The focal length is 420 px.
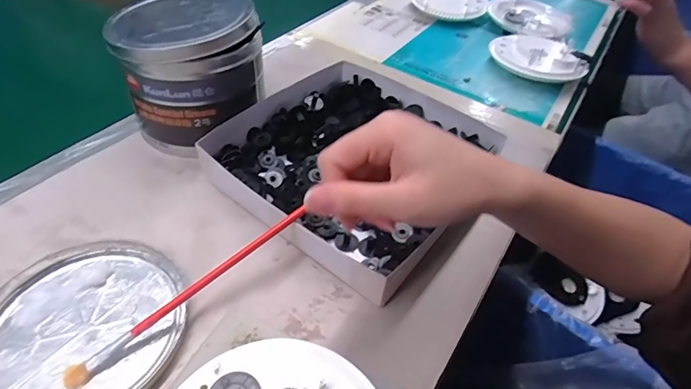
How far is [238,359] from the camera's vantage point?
23.4 cm

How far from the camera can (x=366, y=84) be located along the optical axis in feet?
1.511

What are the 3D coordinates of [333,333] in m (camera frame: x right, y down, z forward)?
(-0.008, 0.096, 0.291)

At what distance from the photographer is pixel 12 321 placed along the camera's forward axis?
0.283 meters

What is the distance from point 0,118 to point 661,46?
3.223 ft

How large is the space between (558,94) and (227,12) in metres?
0.406

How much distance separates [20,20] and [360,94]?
1.838ft

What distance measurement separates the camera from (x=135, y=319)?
290mm

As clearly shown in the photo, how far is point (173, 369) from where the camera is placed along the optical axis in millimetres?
270

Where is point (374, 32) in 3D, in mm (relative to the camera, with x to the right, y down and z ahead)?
(42, -237, 600)

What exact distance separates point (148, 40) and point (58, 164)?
0.484 ft

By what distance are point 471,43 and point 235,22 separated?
0.379m

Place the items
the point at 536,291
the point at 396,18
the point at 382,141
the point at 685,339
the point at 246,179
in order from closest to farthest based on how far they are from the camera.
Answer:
the point at 382,141, the point at 685,339, the point at 246,179, the point at 536,291, the point at 396,18

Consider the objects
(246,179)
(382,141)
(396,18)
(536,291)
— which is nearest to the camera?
(382,141)

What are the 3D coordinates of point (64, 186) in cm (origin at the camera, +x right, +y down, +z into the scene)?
(-24.0, -0.7, 36.1)

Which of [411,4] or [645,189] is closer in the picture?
[411,4]

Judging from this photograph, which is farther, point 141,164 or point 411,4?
point 411,4

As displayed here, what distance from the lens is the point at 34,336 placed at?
27.9 cm

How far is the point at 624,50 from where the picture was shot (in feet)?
3.302

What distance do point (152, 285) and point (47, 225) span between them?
4.18 inches

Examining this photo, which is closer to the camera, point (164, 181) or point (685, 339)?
point (685, 339)

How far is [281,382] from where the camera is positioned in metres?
0.227

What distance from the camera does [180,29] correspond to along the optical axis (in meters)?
0.346
